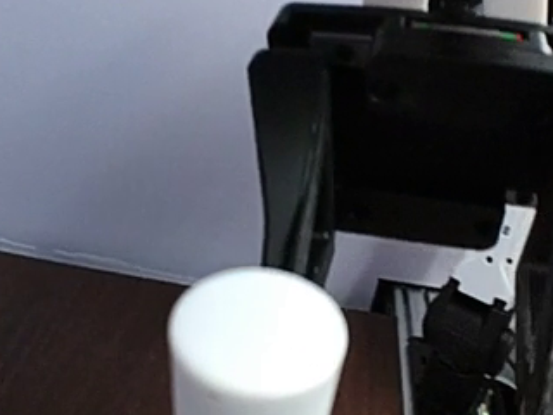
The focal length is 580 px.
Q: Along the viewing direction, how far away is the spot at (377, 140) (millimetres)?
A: 166mm
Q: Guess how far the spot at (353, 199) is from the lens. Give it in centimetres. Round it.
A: 17cm
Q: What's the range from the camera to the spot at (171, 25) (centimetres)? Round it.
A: 65cm
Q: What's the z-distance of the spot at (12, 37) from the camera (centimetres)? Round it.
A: 68cm
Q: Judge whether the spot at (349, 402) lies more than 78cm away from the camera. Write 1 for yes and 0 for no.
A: 0
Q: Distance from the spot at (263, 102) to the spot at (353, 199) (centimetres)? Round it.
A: 5cm
